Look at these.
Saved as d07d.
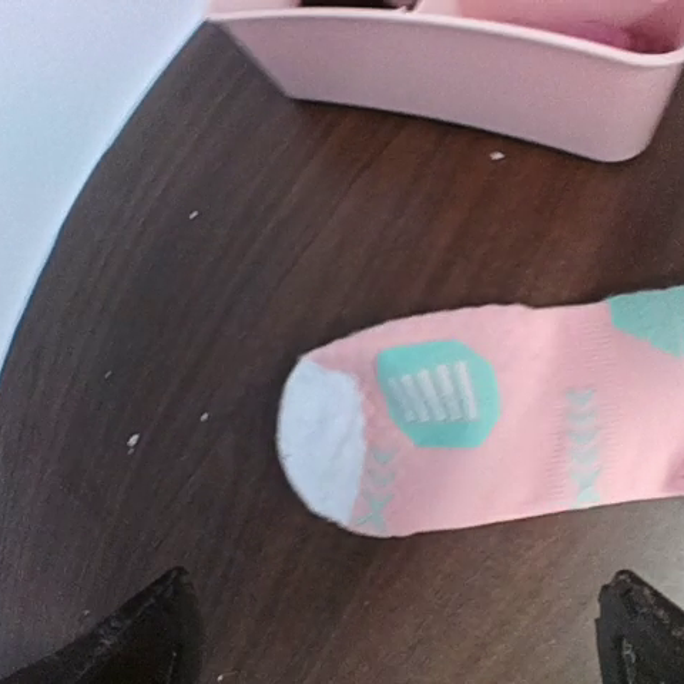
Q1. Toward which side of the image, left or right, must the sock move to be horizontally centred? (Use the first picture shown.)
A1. left

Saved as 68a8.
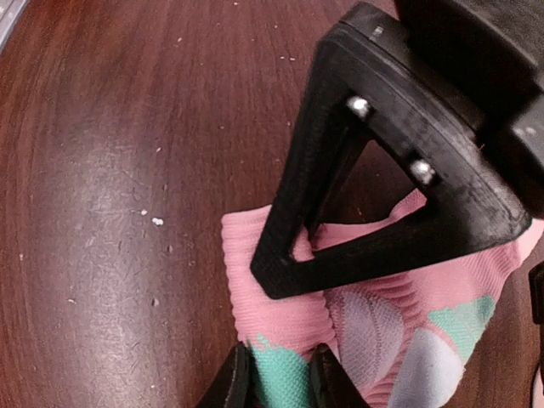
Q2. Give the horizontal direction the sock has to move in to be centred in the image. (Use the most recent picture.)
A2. left

